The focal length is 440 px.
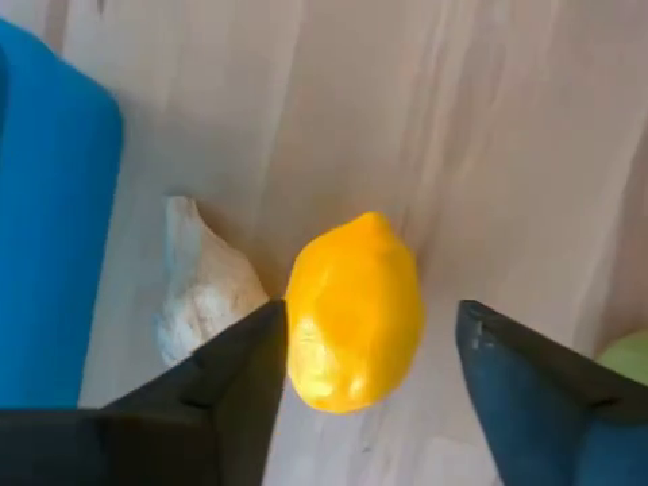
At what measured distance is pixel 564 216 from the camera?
0.164 m

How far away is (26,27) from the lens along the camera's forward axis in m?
0.169

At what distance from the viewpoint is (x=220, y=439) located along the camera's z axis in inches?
2.39

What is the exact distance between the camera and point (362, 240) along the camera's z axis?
0.453ft

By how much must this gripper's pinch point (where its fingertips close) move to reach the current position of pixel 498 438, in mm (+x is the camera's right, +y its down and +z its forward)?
(20, 18, -26)

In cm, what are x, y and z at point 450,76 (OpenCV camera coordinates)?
(4.7, -6.1, 16.0)

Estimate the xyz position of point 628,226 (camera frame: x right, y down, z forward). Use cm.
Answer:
(11.7, -0.7, 16.2)

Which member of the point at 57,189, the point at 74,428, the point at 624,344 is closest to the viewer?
the point at 74,428

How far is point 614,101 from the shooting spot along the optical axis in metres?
0.156

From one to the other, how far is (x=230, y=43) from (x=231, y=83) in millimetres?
14

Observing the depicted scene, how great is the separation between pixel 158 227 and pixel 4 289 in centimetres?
6.3

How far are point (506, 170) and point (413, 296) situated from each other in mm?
65

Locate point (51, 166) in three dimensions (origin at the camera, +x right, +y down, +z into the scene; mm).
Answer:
(-77, -22, 125)

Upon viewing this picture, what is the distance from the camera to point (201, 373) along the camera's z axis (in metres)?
0.067

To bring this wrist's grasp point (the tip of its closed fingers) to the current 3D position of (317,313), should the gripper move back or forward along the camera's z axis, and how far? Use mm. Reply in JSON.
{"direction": "forward", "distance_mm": 25}

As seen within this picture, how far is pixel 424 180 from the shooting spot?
16.6cm

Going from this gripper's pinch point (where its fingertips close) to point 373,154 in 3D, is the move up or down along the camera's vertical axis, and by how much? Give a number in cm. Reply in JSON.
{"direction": "up", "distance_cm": 5.4}

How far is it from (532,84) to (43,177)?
0.163 meters

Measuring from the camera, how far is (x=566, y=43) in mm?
155

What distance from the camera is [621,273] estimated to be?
0.542ft

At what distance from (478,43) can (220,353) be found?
5.66 inches

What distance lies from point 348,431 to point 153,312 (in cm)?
9.6

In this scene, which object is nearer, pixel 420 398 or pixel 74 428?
pixel 74 428

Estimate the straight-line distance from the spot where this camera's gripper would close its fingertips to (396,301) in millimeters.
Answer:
26

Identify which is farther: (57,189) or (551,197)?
(551,197)

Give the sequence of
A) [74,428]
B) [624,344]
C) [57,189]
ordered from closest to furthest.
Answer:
[74,428]
[57,189]
[624,344]

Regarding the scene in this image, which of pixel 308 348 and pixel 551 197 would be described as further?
pixel 551 197
